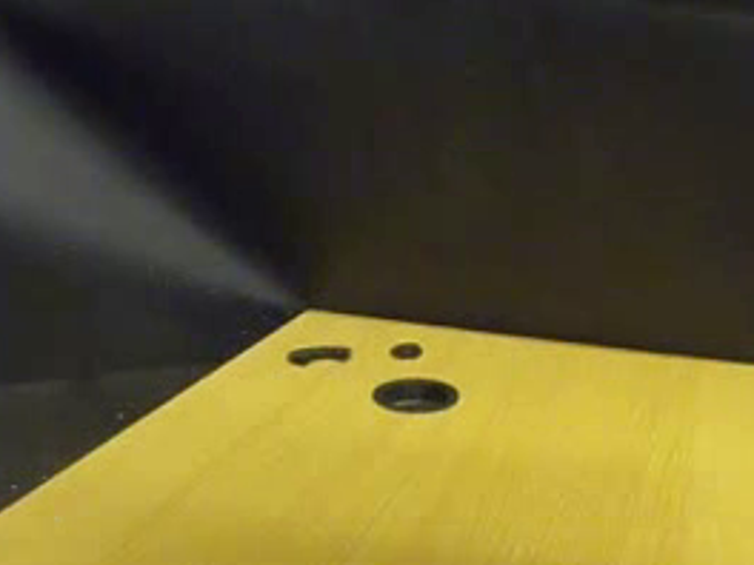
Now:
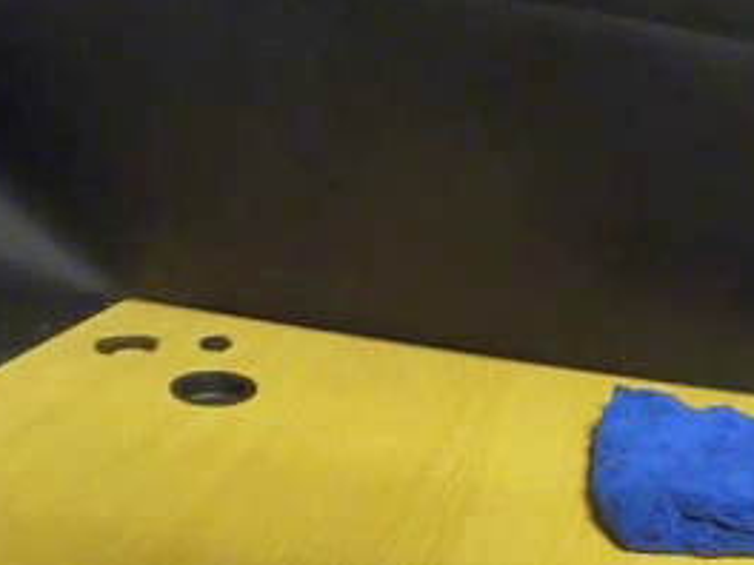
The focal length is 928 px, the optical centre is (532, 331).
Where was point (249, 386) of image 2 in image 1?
[450, 392]
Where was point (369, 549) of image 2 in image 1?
[602, 546]
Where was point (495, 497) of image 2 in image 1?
[708, 491]
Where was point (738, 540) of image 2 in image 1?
out of view
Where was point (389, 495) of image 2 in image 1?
[611, 493]
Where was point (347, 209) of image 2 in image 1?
[541, 216]
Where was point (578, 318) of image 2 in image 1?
out of view
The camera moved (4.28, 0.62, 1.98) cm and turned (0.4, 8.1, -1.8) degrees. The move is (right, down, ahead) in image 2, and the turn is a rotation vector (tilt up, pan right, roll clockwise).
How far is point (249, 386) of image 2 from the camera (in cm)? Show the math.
Same point in image 1: (450, 392)
Lens distortion: too large to triangulate
Depth ≈ 57.8 cm
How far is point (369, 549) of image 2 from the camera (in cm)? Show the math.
Same point in image 1: (602, 546)
Lens distortion: too large to triangulate
Depth ≈ 41.1 cm
